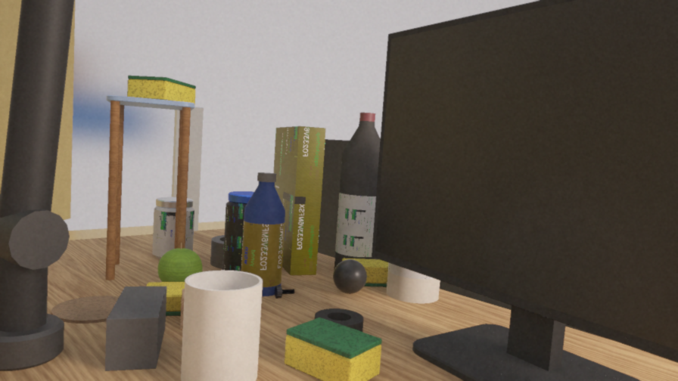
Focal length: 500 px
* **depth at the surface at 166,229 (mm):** 962
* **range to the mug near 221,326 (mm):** 467
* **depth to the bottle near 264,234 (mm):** 773
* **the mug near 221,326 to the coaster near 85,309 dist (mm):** 300
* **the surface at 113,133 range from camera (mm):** 792
